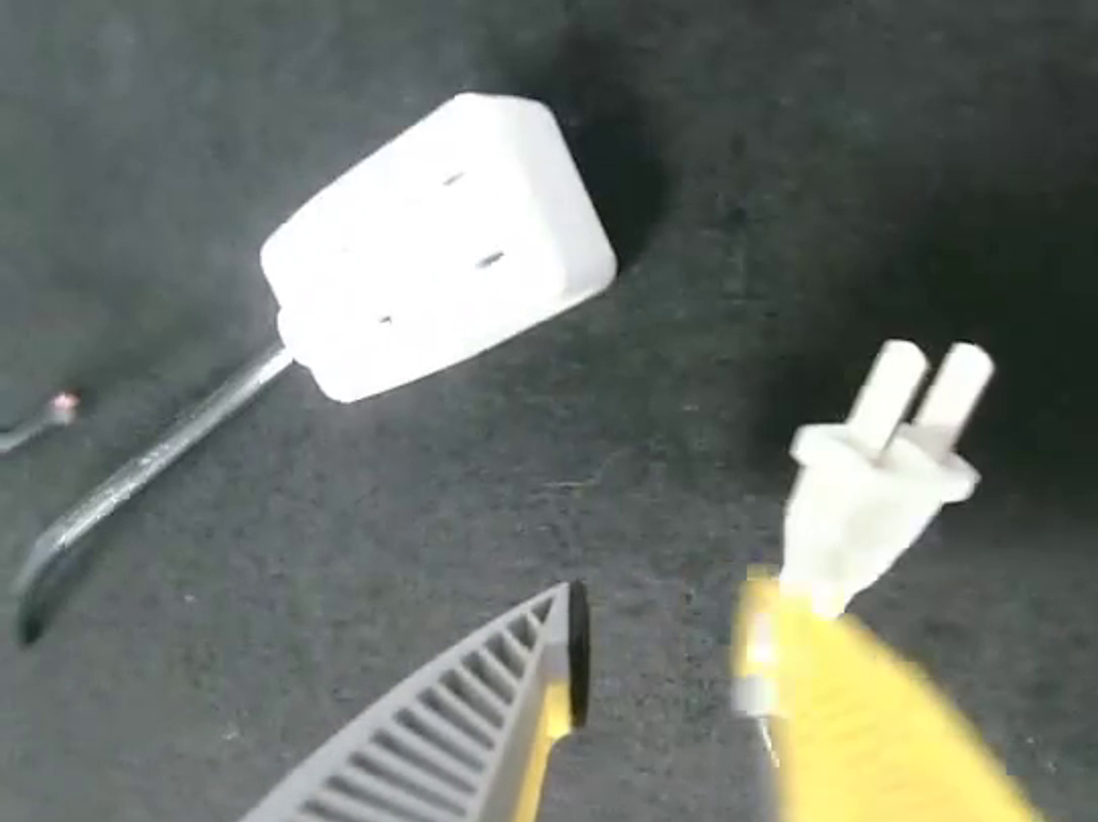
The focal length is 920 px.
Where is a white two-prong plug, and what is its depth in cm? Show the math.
Pixel: (883, 486)
Opposite edges: (840, 422), (932, 516)
Span in pixels = √((932 - 840)² + (516 - 422)²) = 132 px
Real span ≈ 1.9 cm
Distance from the camera = focal length × real span / span in pixels = 920 × 1.9 / 132 = 13.2 cm
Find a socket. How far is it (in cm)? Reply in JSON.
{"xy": [437, 244], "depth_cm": 13.9}
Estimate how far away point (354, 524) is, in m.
0.180
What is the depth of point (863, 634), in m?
0.147
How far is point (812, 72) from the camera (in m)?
0.130
